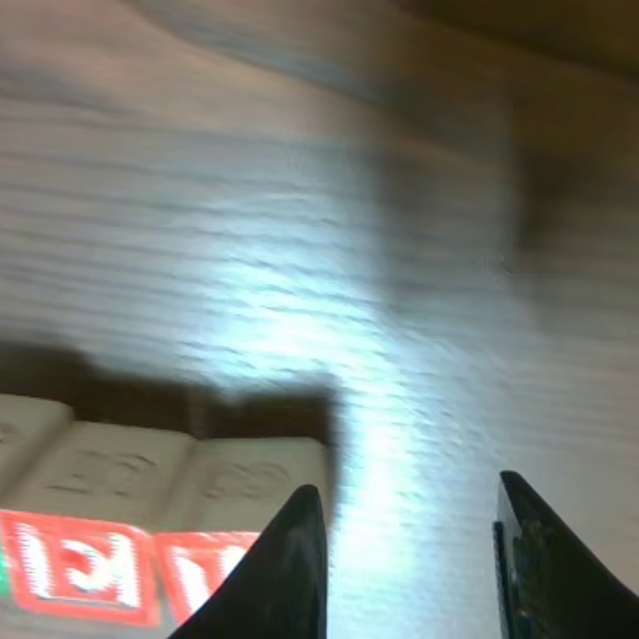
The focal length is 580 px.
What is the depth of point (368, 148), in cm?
11.0
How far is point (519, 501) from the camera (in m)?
0.08
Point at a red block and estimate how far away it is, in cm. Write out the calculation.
Position in the image: (82, 575)
Edge pixels: (9, 560), (153, 577)
Size in pixels = sqrt((153 - 9)^2 + (577 - 560)^2) = 145 px
Real size: about 3.0 cm
Distance from the camera = focal length * real size / size in pixels = 580 * 3.0 / 145 = 12.0 cm
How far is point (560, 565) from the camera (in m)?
0.06
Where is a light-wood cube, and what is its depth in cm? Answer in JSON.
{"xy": [105, 476], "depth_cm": 12.3}
